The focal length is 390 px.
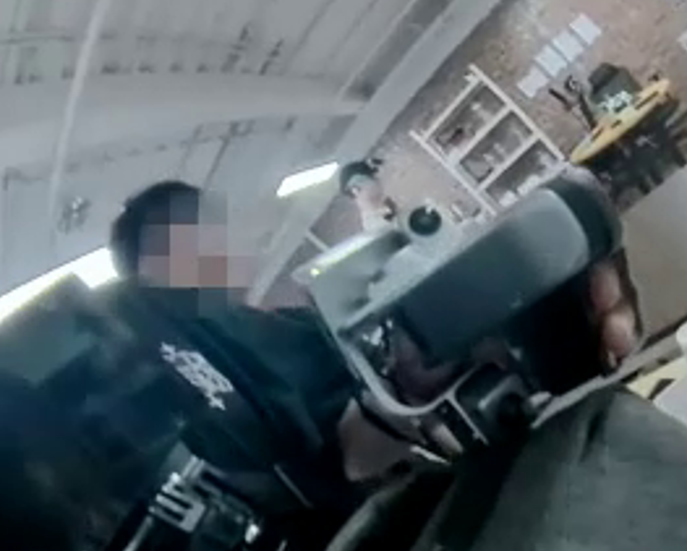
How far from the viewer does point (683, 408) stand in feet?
1.427

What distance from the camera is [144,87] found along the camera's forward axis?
88.25 inches

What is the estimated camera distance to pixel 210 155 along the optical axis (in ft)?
10.865

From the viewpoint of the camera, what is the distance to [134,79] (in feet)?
7.182

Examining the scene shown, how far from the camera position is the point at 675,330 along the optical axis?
2.185 ft
